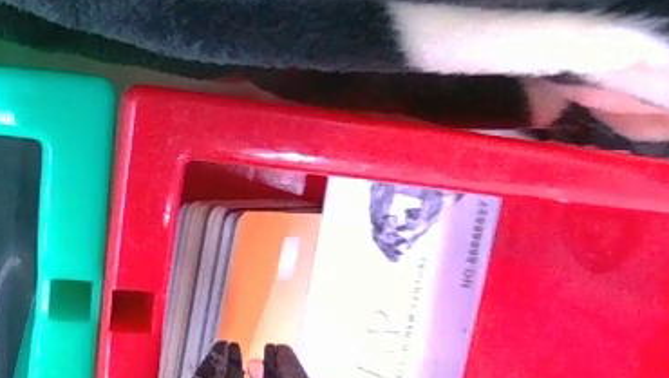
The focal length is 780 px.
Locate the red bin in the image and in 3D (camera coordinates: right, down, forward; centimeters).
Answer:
(445, 170), at (1.8, -0.3, 13.1)

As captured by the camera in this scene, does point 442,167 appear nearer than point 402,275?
Yes

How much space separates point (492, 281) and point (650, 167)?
3.09 inches

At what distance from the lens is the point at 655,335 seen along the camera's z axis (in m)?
0.163

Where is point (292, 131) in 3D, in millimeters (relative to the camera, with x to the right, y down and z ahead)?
(-7, -9, 120)

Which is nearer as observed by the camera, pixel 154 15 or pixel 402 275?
pixel 154 15

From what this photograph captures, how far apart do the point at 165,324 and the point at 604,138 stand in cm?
9.3

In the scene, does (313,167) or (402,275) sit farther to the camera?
(402,275)

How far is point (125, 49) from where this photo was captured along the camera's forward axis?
131 mm

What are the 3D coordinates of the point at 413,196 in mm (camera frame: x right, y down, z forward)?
(20, 2, 208)

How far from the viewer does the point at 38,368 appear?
120 millimetres

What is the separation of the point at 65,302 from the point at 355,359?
0.111 metres

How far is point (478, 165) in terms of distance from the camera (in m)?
0.133

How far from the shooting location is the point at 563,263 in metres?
0.192

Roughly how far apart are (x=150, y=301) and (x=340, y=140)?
0.039 m

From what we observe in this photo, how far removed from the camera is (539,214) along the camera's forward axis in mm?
201

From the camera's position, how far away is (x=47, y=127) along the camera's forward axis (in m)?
0.110

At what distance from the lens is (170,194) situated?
116 mm
